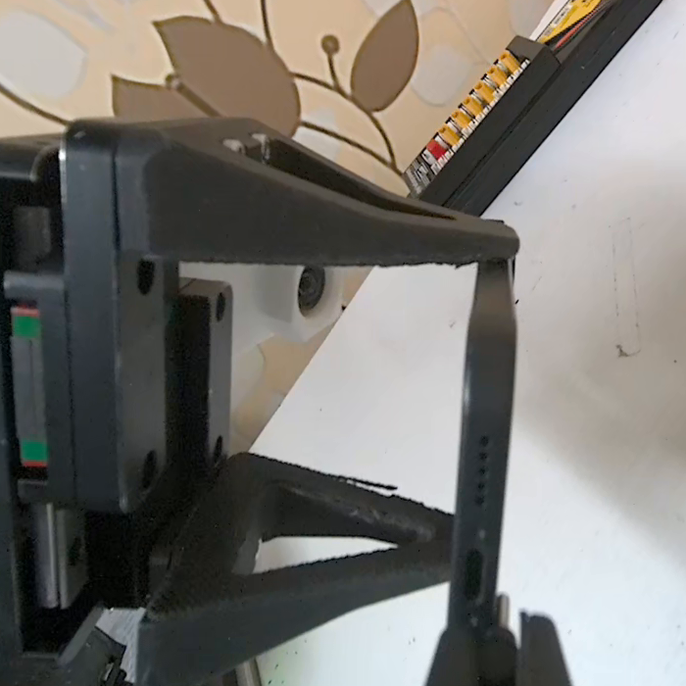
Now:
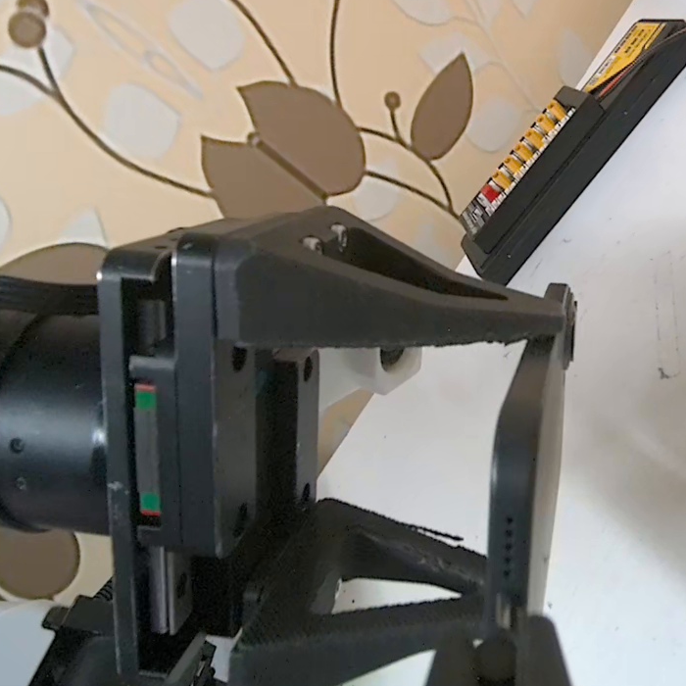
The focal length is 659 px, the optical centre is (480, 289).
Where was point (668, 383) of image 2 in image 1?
[628, 361]
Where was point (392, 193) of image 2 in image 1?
[330, 146]
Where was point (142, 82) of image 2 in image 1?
[41, 11]
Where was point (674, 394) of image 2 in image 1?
[634, 374]
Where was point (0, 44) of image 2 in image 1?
out of view
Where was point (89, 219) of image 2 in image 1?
out of view
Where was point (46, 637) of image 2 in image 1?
out of view
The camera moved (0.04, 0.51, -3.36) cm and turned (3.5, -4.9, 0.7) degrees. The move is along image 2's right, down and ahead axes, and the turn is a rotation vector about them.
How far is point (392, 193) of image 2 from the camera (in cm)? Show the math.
Match in image 1: (330, 146)
Lens distortion: small, but non-square pixels can throw off triangulation
Depth: about 70.8 cm
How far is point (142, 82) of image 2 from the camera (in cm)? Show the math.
Match in image 1: (41, 11)
Lens distortion: small, but non-square pixels can throw off triangulation
Depth: about 59.7 cm
